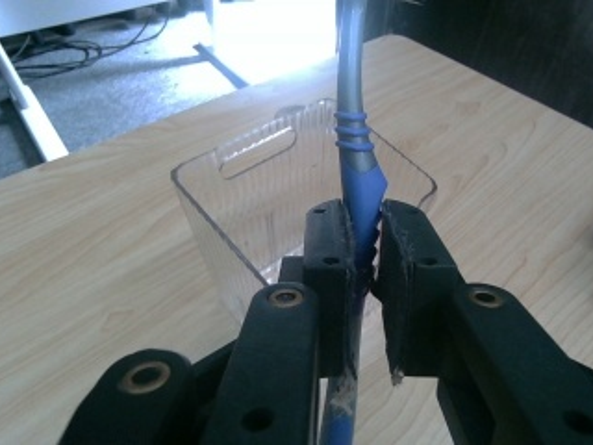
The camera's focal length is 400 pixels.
Work out which of the surface at [2, 377] and the surface at [378, 76] is closer to the camera. Format: JSON
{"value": "surface at [2, 377]"}
How far apart are the surface at [91, 293] and the surface at [492, 52] in real space, point to point, in cm? Format: JSON
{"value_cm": 147.0}
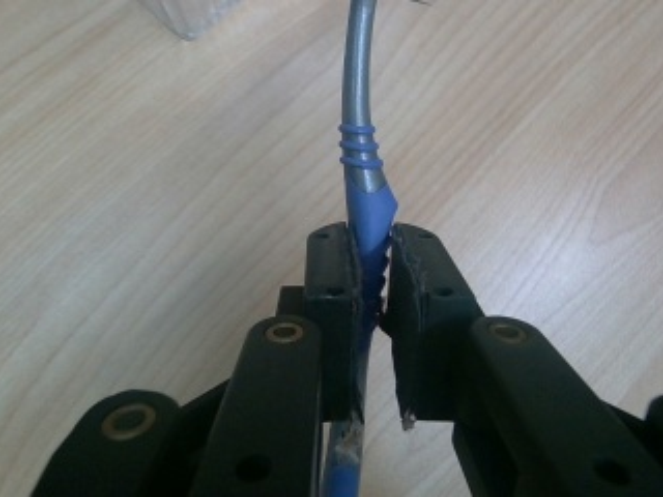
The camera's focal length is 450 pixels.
How far apart are the surface at [527, 106] and the surface at [655, 189] in real space, point to point, in cm? Format: JSON
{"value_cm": 6.3}
